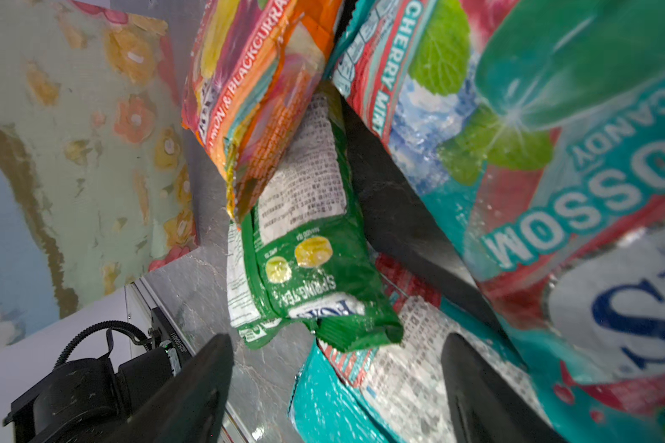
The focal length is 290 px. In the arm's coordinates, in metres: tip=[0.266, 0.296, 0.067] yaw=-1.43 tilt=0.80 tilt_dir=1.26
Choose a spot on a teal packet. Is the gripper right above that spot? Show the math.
Teal packet: at (387, 382)
Spot straight below the gripper: (367, 327)
Gap right in the picture ≈ 0.005 m
Gap up in the picture ≈ -0.025 m
Picture right, in the arm's axes = (cos(yaw), sin(yaw)) = (cos(-1.43), sin(-1.43)) = (0.140, -0.990)
Picture up, in the arm's axes = (-sin(yaw), cos(yaw)) = (0.990, 0.140)
Move = gap right × picture right + gap up × picture up = 0.005 × (0.140, -0.990) + (-0.025) × (0.990, 0.140) = (-0.024, -0.008) m
Target = tip + move = (0.266, 0.296) + (-0.024, -0.008) = (0.242, 0.288) m
Distance to move = √((-0.024)² + (-0.008)²) = 0.025 m
Lined up (within 0.02 m)? 0.025 ≥ 0.02, so no
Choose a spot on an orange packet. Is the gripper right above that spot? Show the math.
Orange packet: at (269, 73)
Spot straight below the gripper: (367, 327)
Gap right in the picture ≈ -0.029 m
Gap up in the picture ≈ 0.087 m
Picture right, in the arm's axes = (cos(yaw), sin(yaw)) = (cos(-1.43), sin(-1.43)) = (0.140, -0.990)
Picture up, in the arm's axes = (-sin(yaw), cos(yaw)) = (0.990, 0.140)
Move = gap right × picture right + gap up × picture up = -0.029 × (0.140, -0.990) + 0.087 × (0.990, 0.140) = (0.082, 0.041) m
Target = tip + move = (0.266, 0.296) + (0.082, 0.041) = (0.348, 0.337) m
Distance to move = √(0.082² + 0.041²) = 0.092 m
Lined up (within 0.02 m)? 0.092 ≥ 0.02, so no
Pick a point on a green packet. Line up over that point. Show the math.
Green packet: at (308, 250)
Spot straight below the gripper: (367, 327)
Gap right in the picture ≈ -0.024 m
Gap up in the picture ≈ 0.025 m
Picture right, in the arm's axes = (cos(yaw), sin(yaw)) = (cos(-1.43), sin(-1.43)) = (0.140, -0.990)
Picture up, in the arm's axes = (-sin(yaw), cos(yaw)) = (0.990, 0.140)
Move = gap right × picture right + gap up × picture up = -0.024 × (0.140, -0.990) + 0.025 × (0.990, 0.140) = (0.021, 0.027) m
Target = tip + move = (0.266, 0.296) + (0.021, 0.027) = (0.287, 0.323) m
Distance to move = √(0.021² + 0.027²) = 0.034 m
Lined up already (within 0.02 m)? 0.034 ≥ 0.02, so no
